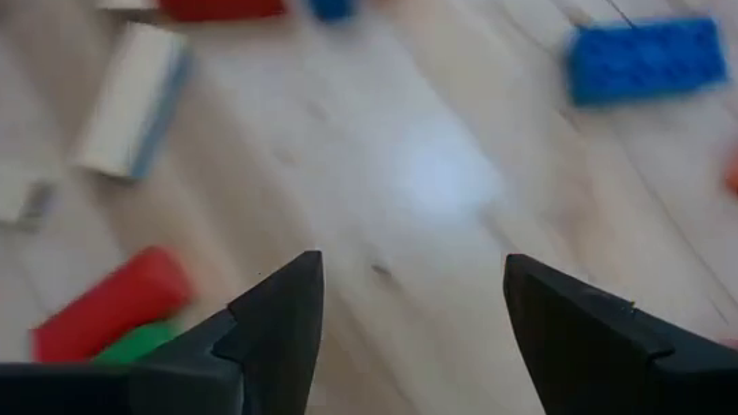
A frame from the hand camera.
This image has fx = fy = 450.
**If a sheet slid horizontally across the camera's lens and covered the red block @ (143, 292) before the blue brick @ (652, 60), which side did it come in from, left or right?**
left

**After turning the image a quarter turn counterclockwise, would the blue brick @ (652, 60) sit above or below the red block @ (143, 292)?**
above

